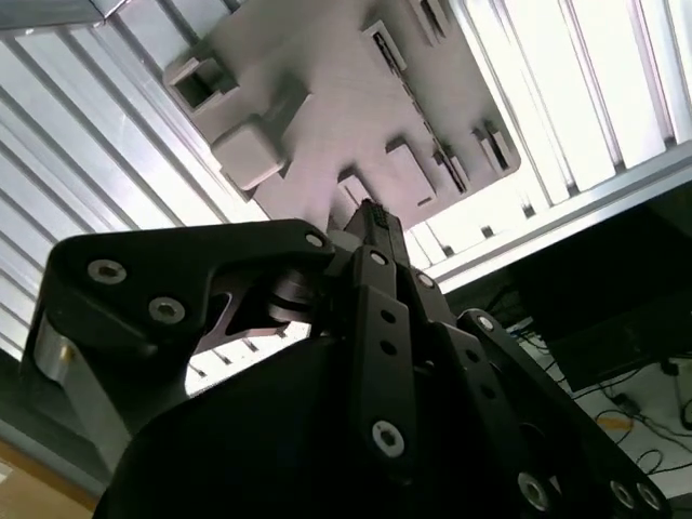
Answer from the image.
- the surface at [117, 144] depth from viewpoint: 36.2cm
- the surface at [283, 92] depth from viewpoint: 32.8cm
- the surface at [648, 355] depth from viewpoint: 103.3cm
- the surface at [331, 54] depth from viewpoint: 31.3cm
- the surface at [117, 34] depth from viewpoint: 31.7cm
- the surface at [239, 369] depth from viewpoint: 49.8cm
